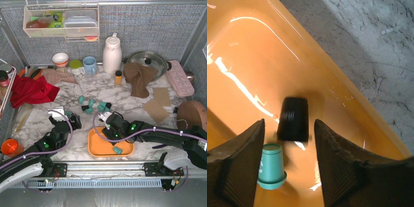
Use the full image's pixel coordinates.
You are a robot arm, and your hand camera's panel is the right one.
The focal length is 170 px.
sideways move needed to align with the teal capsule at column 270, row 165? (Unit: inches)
Left: 0.7 inches.

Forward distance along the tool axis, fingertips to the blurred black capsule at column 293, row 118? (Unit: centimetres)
1.5 centimetres.

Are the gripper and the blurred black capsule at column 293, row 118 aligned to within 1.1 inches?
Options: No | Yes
Yes

